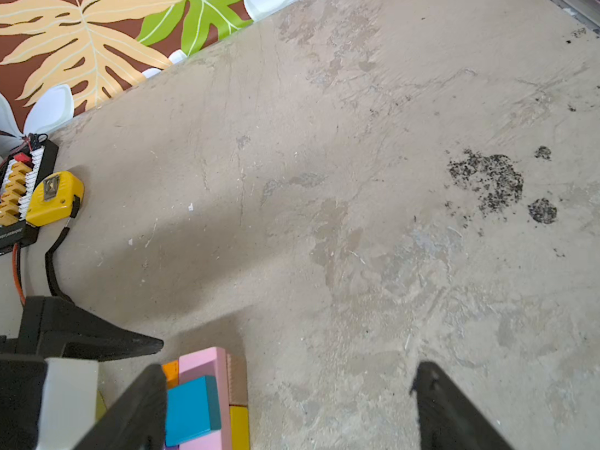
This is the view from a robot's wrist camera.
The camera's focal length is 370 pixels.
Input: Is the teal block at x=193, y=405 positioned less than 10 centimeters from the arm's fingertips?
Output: No
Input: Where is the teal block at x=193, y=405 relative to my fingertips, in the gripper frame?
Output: 5.6 centimeters to the left, 13.2 centimeters down, 8.1 centimeters forward
